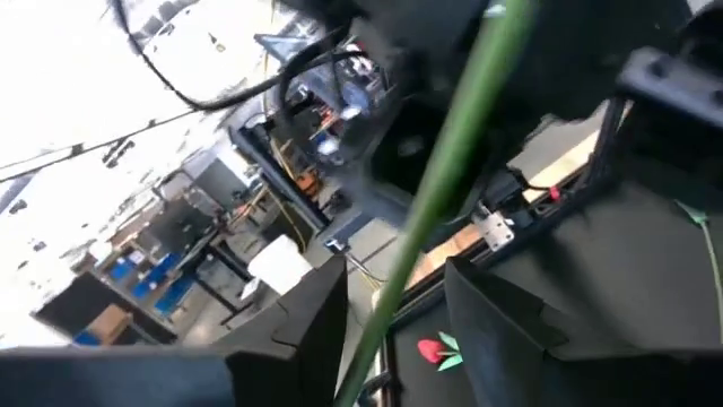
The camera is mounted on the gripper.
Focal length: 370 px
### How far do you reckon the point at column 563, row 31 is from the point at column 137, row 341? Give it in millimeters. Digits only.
4573

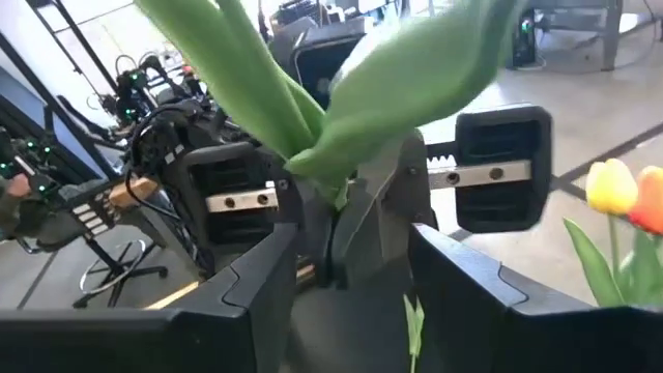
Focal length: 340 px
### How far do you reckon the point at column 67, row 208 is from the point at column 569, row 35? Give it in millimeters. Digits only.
3942

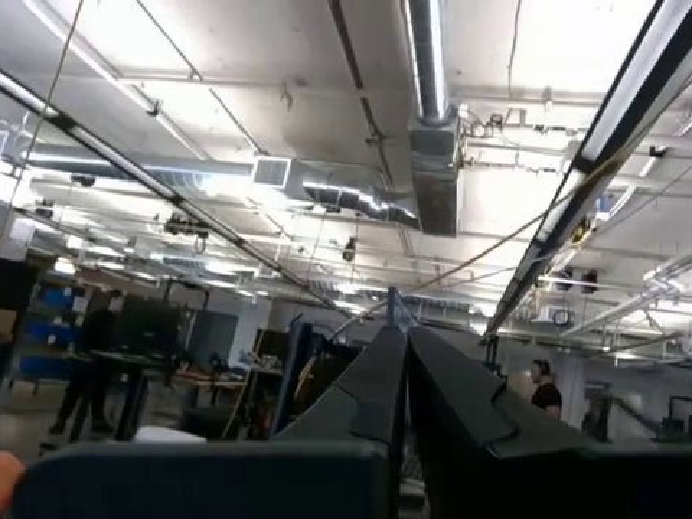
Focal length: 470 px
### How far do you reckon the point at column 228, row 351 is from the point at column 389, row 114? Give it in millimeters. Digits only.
3310

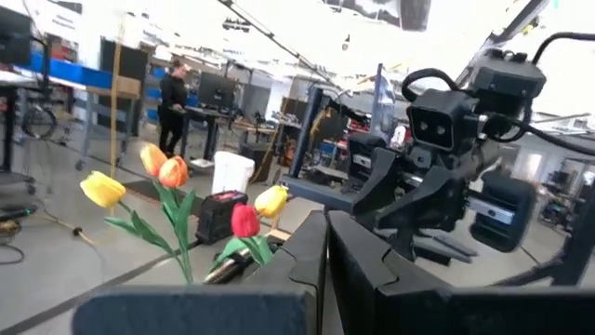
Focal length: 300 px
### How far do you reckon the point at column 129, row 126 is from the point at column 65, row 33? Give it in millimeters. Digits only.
2406

